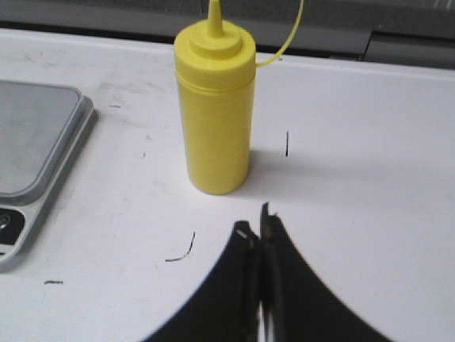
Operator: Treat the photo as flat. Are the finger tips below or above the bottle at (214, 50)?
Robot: In the photo, the finger tips are below the bottle at (214, 50).
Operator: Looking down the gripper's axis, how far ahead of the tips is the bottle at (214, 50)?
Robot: I'd say 17.4 centimetres.
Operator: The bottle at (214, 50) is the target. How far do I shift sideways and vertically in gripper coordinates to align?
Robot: Move 3.0 centimetres to the left and 3.6 centimetres up.
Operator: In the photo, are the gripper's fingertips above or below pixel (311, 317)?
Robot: In the photo, the gripper's fingertips are above pixel (311, 317).
